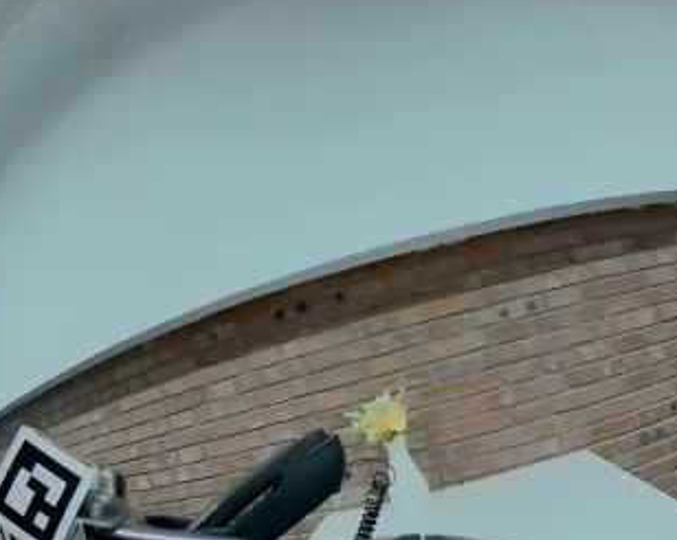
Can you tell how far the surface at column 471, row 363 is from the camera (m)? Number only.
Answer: 0.801
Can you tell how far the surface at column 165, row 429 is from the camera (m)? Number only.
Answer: 1.010
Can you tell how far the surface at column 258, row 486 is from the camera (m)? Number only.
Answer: 0.223
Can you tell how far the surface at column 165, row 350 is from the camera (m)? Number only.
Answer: 1.076
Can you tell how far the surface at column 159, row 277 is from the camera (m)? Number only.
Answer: 0.969
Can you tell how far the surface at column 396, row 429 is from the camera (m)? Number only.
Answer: 0.660
